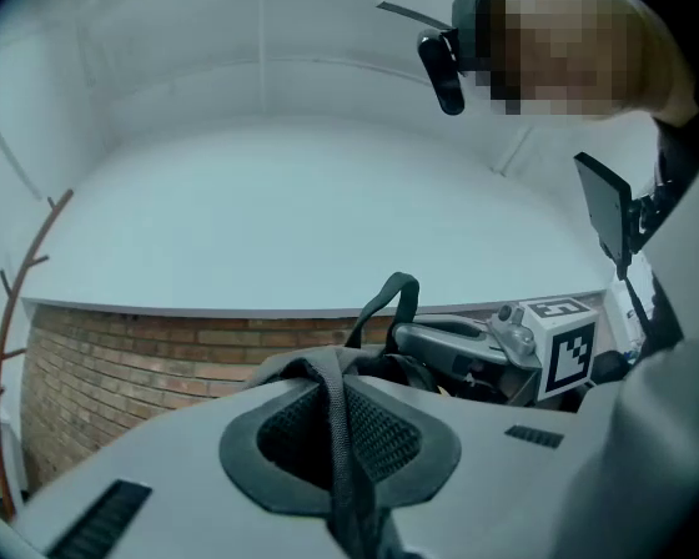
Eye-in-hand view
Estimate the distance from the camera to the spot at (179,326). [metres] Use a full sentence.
From the lens, the spot at (179,326) is about 0.52 metres away.
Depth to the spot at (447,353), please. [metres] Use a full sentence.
The spot at (447,353) appears at a camera distance of 0.15 metres.
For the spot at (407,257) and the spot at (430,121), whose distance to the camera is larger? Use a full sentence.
Comparing the spot at (407,257) with the spot at (430,121), the object at greater depth is the spot at (430,121).
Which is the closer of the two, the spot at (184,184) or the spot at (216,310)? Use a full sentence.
Weighing the spot at (184,184) against the spot at (216,310) for camera distance, the nearer is the spot at (216,310).
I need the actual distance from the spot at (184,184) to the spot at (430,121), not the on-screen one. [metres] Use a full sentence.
Going straight from the spot at (184,184) to the spot at (430,121) covers 2.02 metres.
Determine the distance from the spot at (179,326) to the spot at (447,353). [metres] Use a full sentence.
The spot at (447,353) lies at a distance from the spot at (179,326) of about 0.80 metres.
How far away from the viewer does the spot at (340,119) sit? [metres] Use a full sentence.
The spot at (340,119) lies at roughly 1.25 metres from the camera.
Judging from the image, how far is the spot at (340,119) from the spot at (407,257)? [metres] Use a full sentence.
Taking depth into account, the spot at (340,119) and the spot at (407,257) are 1.37 metres apart.
